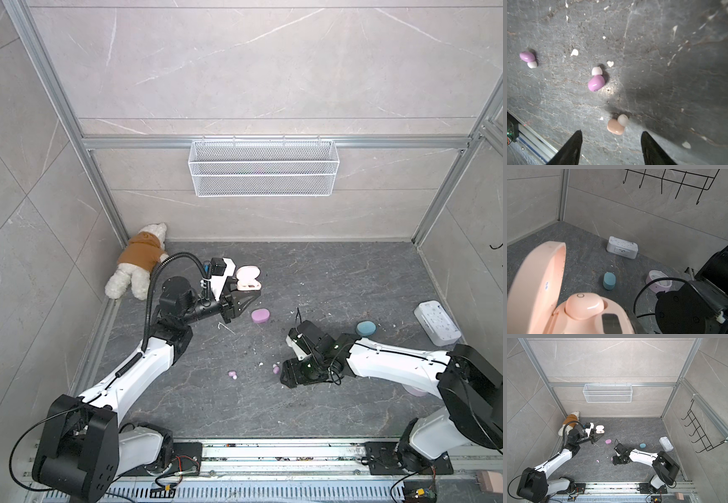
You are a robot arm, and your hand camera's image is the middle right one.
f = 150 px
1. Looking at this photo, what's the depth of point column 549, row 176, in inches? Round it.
Roughly 26 in
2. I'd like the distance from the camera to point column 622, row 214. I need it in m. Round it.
Roughly 0.79 m
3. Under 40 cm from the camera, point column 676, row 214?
No
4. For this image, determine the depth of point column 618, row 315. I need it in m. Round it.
Roughly 0.08 m
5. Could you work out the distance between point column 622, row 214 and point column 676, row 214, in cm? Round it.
Roughly 25 cm
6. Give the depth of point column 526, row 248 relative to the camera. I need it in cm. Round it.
Roughly 54 cm
